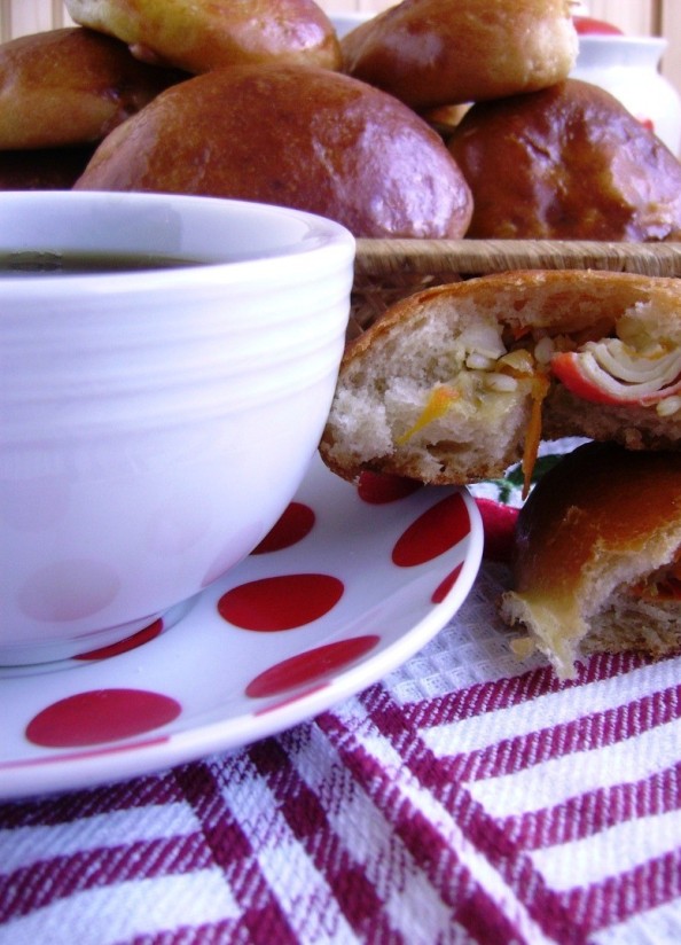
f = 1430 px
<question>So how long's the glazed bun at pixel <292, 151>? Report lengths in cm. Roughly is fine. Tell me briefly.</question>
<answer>Roughly 9 centimetres.</answer>
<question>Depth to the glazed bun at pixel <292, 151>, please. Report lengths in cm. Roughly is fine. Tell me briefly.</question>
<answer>Depth: 37 centimetres.</answer>
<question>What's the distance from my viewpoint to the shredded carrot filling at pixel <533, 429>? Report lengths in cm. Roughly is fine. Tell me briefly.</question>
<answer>The camera is 29 centimetres from the shredded carrot filling at pixel <533, 429>.</answer>
